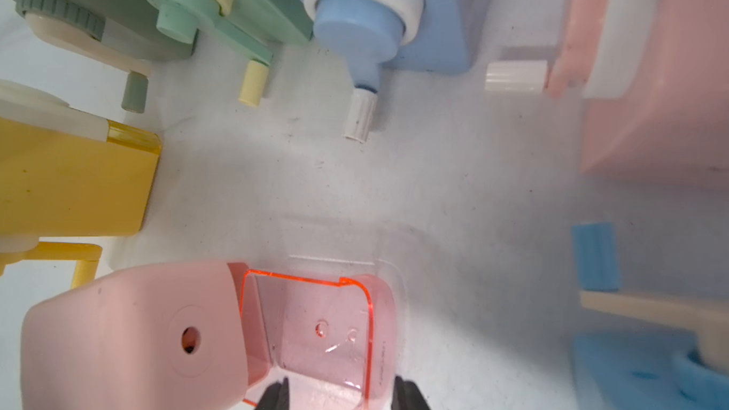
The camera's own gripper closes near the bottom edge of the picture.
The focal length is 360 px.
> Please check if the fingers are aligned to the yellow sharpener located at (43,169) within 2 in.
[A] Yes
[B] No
[B] No
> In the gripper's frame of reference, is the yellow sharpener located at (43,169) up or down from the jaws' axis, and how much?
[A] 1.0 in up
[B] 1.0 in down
[A] 1.0 in up
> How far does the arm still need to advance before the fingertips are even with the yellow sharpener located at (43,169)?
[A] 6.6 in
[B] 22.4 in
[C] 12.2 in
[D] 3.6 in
[D] 3.6 in
